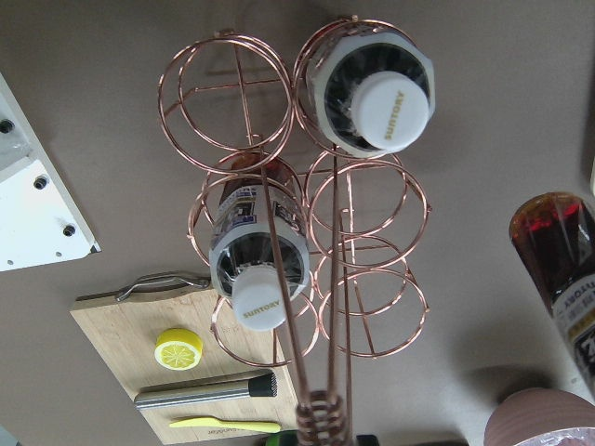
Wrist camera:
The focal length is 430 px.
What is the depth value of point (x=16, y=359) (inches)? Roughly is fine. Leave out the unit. 24
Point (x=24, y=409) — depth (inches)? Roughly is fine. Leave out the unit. 27
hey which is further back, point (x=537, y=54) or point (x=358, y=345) point (x=358, y=345)
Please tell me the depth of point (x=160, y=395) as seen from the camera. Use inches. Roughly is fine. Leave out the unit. 24
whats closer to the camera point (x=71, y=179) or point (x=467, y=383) point (x=71, y=179)
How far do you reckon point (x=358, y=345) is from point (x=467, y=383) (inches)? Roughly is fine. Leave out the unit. 8
